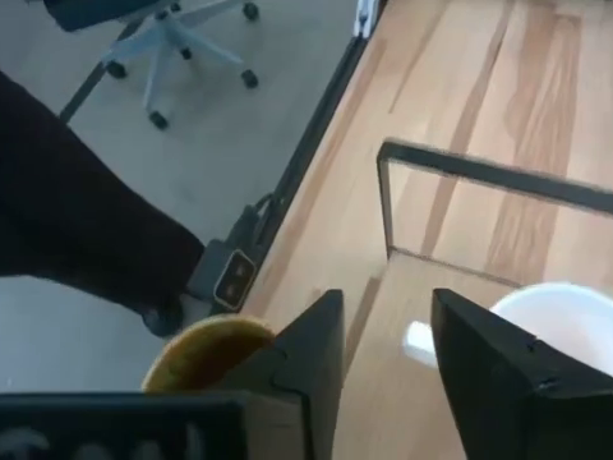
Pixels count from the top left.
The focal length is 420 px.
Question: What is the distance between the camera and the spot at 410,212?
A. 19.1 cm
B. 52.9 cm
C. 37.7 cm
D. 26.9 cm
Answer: C

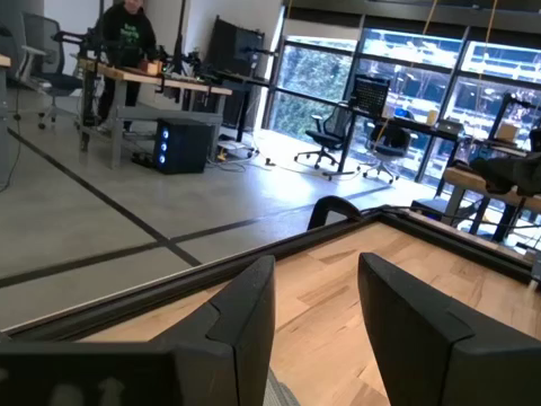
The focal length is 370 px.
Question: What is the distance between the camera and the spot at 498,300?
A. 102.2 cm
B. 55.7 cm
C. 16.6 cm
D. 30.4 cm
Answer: B

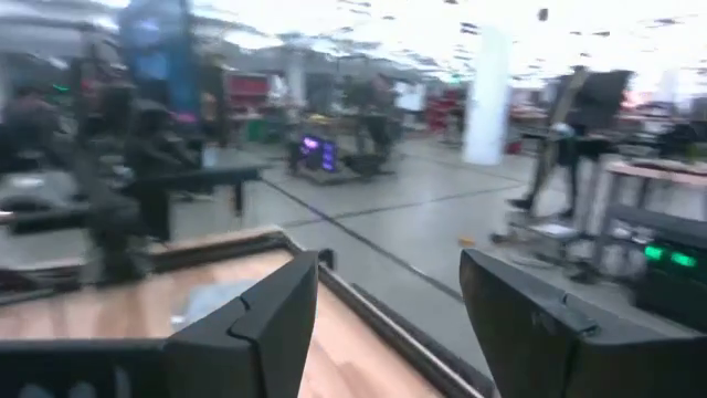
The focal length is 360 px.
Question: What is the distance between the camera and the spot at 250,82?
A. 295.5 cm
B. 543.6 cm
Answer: B

